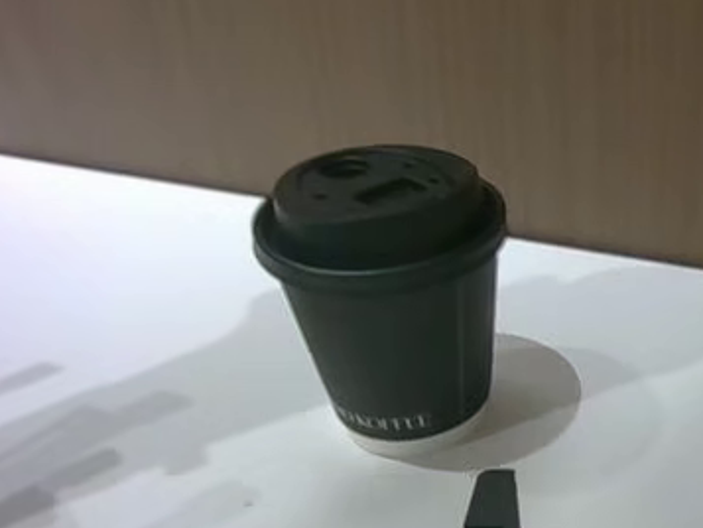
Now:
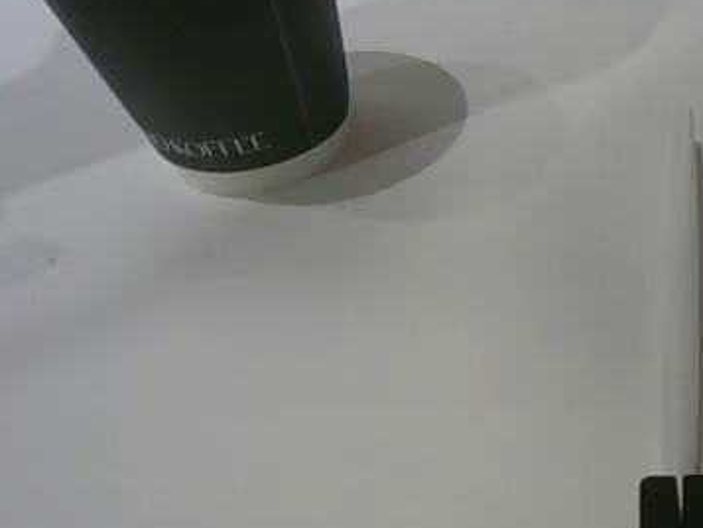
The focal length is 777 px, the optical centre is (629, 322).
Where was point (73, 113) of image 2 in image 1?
[264, 373]
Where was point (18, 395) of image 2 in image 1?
out of view
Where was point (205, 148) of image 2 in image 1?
[383, 423]
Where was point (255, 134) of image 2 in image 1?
[422, 416]
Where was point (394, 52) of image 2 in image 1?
[521, 336]
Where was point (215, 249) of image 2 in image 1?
[376, 506]
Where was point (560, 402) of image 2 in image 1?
out of view
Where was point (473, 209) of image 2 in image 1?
[587, 486]
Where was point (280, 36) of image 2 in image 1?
[458, 347]
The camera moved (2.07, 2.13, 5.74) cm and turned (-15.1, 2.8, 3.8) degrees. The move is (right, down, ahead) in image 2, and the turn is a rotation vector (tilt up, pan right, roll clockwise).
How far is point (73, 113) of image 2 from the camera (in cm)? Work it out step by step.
In image 1: (264, 373)
Lens distortion: too large to triangulate
Estimated depth ≈ 28.6 cm
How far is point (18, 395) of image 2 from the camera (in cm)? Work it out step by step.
In image 1: out of view, so can't triangulate
Estimated depth ≈ 20.1 cm
